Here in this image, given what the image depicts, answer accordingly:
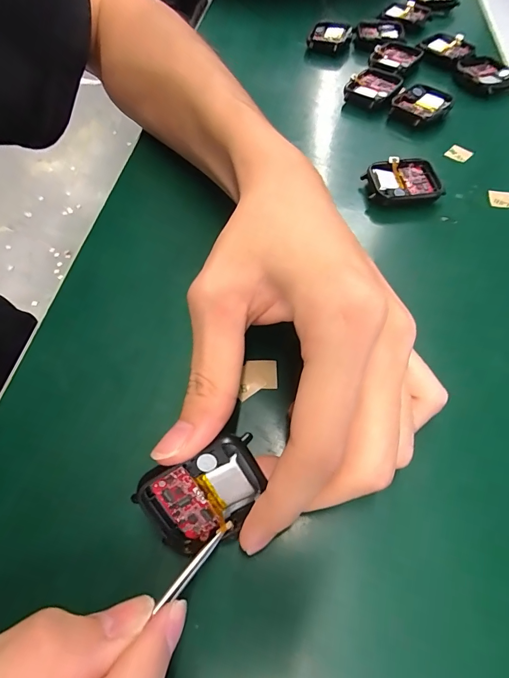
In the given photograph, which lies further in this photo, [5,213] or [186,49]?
[5,213]

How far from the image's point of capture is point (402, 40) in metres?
0.337

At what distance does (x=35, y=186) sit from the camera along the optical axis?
1402 mm

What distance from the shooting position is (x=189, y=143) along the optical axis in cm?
22.4

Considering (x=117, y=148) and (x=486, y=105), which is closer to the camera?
(x=486, y=105)

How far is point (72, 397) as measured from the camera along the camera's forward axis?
17.9 cm

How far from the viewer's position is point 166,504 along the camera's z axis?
0.136 m

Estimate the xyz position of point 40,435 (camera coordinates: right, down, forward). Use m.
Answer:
(-0.098, 0.044, 0.168)

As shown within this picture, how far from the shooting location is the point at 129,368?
0.614ft

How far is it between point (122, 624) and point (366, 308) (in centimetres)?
11.9

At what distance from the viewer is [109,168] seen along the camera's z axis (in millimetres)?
1491

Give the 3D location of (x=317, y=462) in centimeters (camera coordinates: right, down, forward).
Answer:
(2.0, 3.9, 11.5)

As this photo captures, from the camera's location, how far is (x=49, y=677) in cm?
9.1

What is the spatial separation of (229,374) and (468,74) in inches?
13.49

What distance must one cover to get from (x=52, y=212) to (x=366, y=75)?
4.398 feet

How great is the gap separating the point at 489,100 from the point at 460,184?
116 mm

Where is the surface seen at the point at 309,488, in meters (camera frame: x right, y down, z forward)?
(0.018, 0.048, 0.118)

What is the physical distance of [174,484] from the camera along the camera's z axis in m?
0.135

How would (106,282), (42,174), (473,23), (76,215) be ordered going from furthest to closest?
(42,174)
(76,215)
(473,23)
(106,282)

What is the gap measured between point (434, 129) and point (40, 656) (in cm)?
36.0

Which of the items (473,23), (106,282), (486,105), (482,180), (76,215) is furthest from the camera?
(76,215)

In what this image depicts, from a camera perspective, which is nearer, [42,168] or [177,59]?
[177,59]

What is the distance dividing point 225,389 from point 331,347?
0.042 meters
